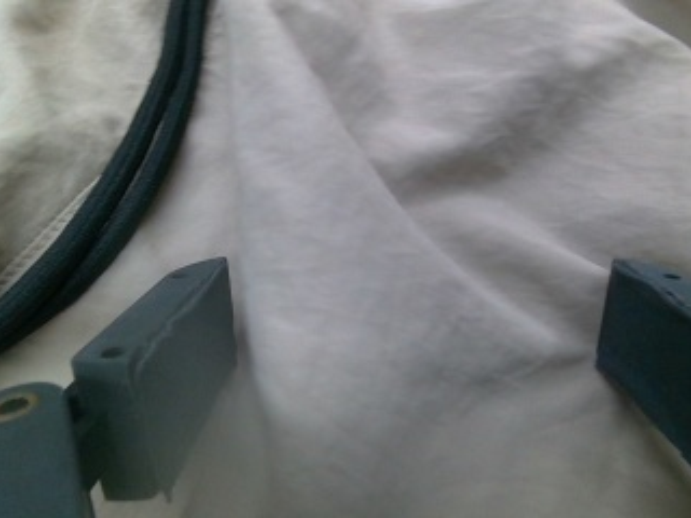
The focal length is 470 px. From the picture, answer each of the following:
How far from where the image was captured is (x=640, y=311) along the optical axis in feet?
0.274

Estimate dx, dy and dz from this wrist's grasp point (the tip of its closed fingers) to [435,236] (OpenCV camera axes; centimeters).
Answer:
(0.8, -1.2, 1.3)

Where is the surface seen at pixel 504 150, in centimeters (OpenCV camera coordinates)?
(4.6, -3.1, 13.3)

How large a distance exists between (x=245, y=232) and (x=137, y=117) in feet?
0.177

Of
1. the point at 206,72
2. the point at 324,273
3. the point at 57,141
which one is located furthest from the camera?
the point at 206,72

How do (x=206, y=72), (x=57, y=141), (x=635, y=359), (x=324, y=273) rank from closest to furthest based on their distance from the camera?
(x=635, y=359) → (x=324, y=273) → (x=57, y=141) → (x=206, y=72)

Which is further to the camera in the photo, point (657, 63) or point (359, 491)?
point (657, 63)

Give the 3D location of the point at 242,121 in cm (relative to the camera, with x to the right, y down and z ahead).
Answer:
(-3.0, -4.0, 14.0)

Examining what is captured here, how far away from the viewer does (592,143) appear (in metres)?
0.132

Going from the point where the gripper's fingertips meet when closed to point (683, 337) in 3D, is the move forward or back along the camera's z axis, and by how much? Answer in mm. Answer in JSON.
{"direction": "back", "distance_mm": 38}

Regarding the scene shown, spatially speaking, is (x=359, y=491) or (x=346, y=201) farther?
(x=346, y=201)

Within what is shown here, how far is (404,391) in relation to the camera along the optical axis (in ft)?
0.315

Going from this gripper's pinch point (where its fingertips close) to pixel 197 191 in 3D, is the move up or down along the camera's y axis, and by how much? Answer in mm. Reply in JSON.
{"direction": "up", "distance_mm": 26}

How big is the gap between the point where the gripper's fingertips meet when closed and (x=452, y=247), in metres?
0.018

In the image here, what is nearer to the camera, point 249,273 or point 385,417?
point 385,417

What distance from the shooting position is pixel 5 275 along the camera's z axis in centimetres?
12.6

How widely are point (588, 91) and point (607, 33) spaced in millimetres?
22

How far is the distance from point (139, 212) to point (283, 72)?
60mm

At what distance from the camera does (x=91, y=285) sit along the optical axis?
0.410 feet

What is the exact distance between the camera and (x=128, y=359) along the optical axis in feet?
0.216

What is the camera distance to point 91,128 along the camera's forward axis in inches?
5.62

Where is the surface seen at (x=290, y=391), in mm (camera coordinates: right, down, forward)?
(-11, 27, 96)

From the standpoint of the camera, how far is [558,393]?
97 millimetres

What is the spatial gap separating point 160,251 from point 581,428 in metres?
0.111

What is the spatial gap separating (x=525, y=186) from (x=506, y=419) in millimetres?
66

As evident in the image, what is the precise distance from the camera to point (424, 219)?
0.127 meters

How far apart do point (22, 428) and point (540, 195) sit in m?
0.121
